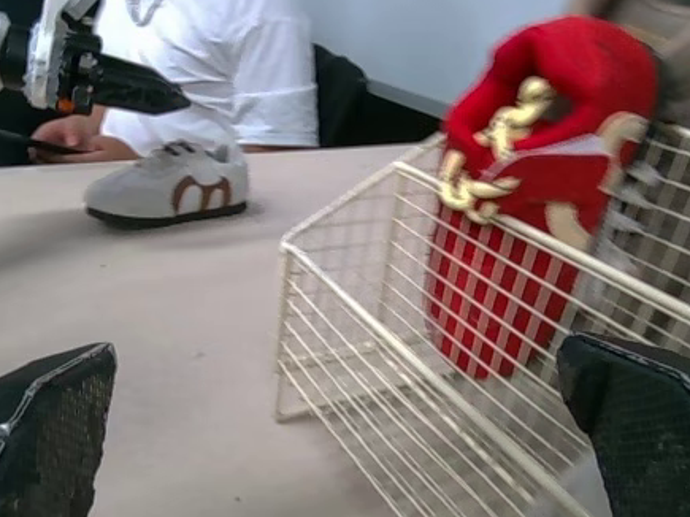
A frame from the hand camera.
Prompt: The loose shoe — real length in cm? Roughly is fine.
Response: 15 centimeters.

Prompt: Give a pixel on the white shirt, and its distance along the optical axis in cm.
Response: column 203, row 54, 99 centimeters

